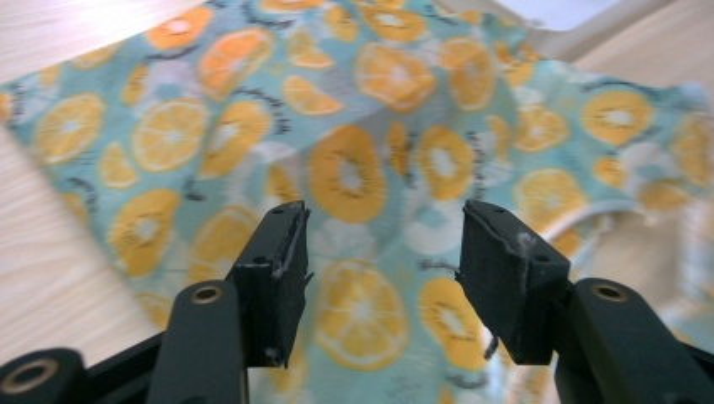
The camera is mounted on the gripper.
1. does the spot at pixel (266, 160) sit closer to the lens than the spot at pixel (120, 152) does
(yes/no)
yes
2. How far into the scene is the spot at pixel (596, 261), counting from the camera? In centimeters, please. No need to be exact. Tell me briefly.
It's roughly 24cm from the lens.
3. How far from the spot at pixel (499, 197) is the spot at pixel (120, 152)? In centimeters, please. No need to be exact. Tell me briefly.
approx 23cm
4. Please report the distance between the lens and the spot at pixel (591, 170). In centimeters, please. No need to be exact. Tell me briefly.
I'd say 25cm.
5. Is the spot at pixel (499, 197) farther from the camera than the spot at pixel (388, 216), or is it the other way around? Tell me briefly.
The spot at pixel (499, 197) is the farther one.
6. depth of the spot at pixel (228, 85)
In centimeters, please. No need to be exact. Tell me briefly.
It's roughly 21cm from the lens.
7. How much distance lies between the spot at pixel (228, 85) and the spot at pixel (596, 261), point to point? In centimeters, please. No need to be exact. Tell me briefly.
I get 25cm.
